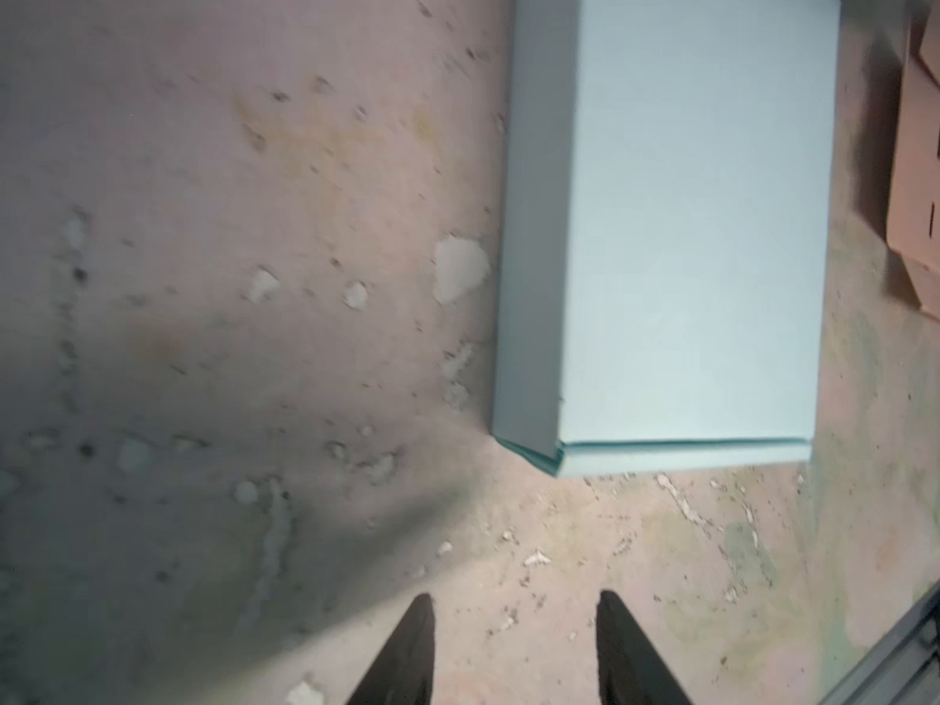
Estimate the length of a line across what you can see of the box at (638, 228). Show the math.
Real size ≈ 11.0 cm
Endpoints: (503, 221), (826, 238)
Apparent size = √((826 - 503)² + (238 - 221)²) = 323 px
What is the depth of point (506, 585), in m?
0.139
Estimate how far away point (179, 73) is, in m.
0.098
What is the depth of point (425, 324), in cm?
12.4
